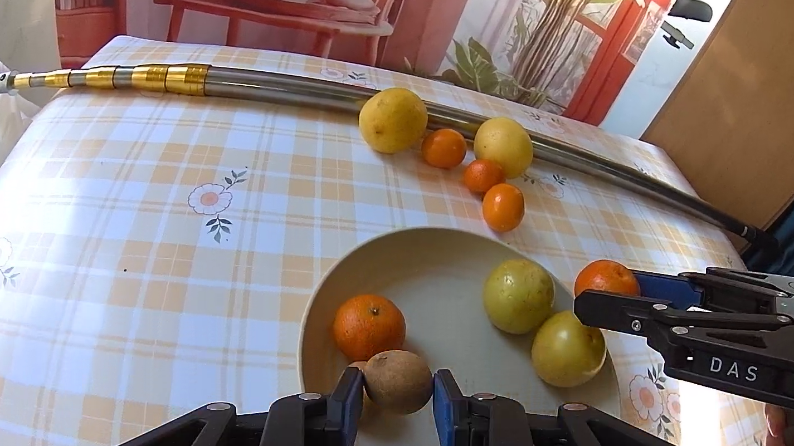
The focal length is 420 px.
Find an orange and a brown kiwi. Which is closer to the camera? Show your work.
Orange: at (370, 326), depth ≈ 20.3 cm
Brown kiwi: at (398, 376), depth ≈ 14.6 cm
Comparison: 14.6 < 20.3
Closer: brown kiwi
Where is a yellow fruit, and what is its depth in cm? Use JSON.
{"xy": [395, 114], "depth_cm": 31.5}
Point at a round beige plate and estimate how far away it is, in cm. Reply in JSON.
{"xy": [435, 273], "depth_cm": 27.3}
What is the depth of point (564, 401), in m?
0.243
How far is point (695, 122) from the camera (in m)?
0.583
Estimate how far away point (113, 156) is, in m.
0.262
